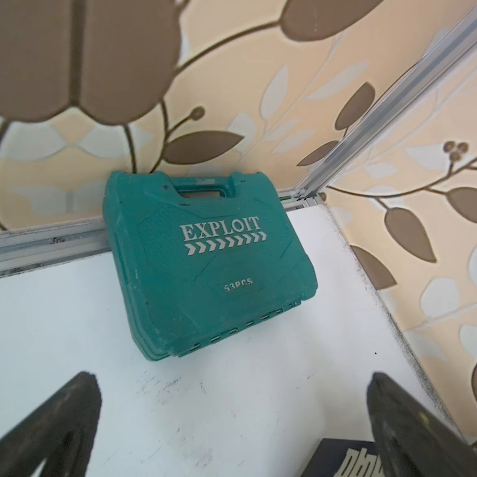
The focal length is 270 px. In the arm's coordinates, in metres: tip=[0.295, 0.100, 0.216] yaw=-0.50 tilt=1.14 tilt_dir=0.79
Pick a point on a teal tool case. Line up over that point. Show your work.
Teal tool case: at (207, 265)
Going straight down, the gripper lands at: (113, 412)
Gap right in the image ≈ 0.056 m
Gap up in the image ≈ 0.127 m
Image right, in the arm's axes = (cos(yaw), sin(yaw)) = (cos(-0.50), sin(-0.50)) = (0.878, -0.479)
Image up, in the arm's axes = (-sin(yaw), cos(yaw)) = (0.479, 0.878)
Move = gap right * image right + gap up * image up = 0.056 * (0.878, -0.479) + 0.127 * (0.479, 0.878) = (0.110, 0.085) m
New position = tip + move = (0.295, 0.100) + (0.110, 0.085) = (0.405, 0.185) m
Distance to move = sqrt(0.110^2 + 0.085^2) = 0.139 m
Lined up already (within 0.02 m)? 0.139 >= 0.02, so no
